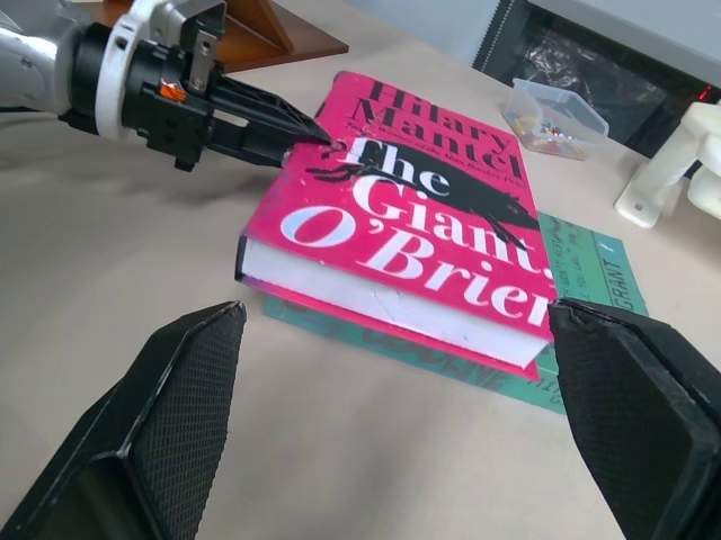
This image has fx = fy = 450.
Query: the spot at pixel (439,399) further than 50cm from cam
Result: No.
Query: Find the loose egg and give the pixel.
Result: I can't tell, because I don't see any loose egg.
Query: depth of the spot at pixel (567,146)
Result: 51.9cm.
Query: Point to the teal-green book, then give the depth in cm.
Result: (587,270), 33.2cm
